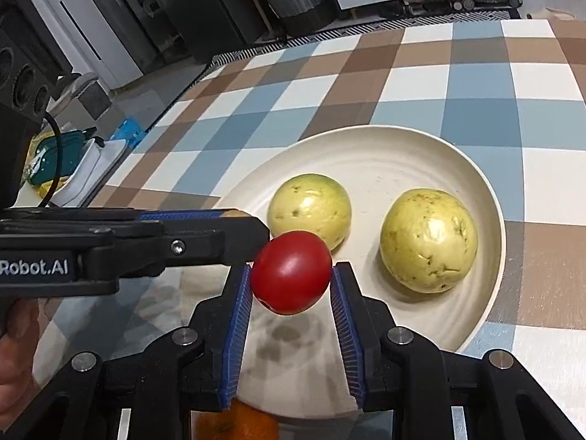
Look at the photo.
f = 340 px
Which of the two, the red tomato or the checked tablecloth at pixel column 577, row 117, is further from the camera? Answer: The checked tablecloth.
will need to grip the red tomato, how wide is it
A rough figure will do. Spell it out. Answer: Twenty-seven millimetres.
